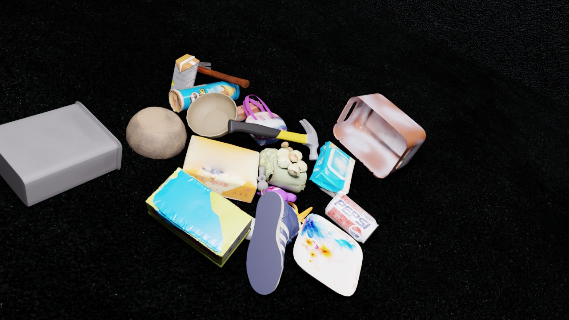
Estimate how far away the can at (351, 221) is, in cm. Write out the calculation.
Edge pixels: (331, 200), (371, 234)
Physical size across the line of sight: about 14.4 cm
Apparent size = sqrt((371 - 331)^2 + (234 - 200)^2) = 52 px
Focal length: about 410 px
Distance from the camera = focal length * physical size / apparent size = 410 * 14.4 / 52 = 113.5 cm
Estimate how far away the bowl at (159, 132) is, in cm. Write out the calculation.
Edge pixels: (125, 132), (186, 132)
Physical size across the line of sight: about 16.7 cm
Apparent size = 186 - 125 = 61 px
Distance from the camera = focal length * physical size / apparent size = 410 * 16.7 / 61 = 112.2 cm
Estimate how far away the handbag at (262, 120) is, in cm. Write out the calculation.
Edge pixels: (243, 106), (278, 140)
Physical size across the line of sight: about 15.4 cm
Apparent size = sqrt((278 - 243)^2 + (140 - 106)^2) = 49 px
Distance from the camera = focal length * physical size / apparent size = 410 * 15.4 / 49 = 128.9 cm
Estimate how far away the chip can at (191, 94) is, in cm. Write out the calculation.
Edge pixels: (168, 101), (239, 89)
Physical size across the line of sight: about 23.0 cm
Apparent size = sqrt((239 - 168)^2 + (101 - 89)^2) = 72 px
Distance from the camera = focal length * physical size / apparent size = 410 * 23.0 / 72 = 131.0 cm
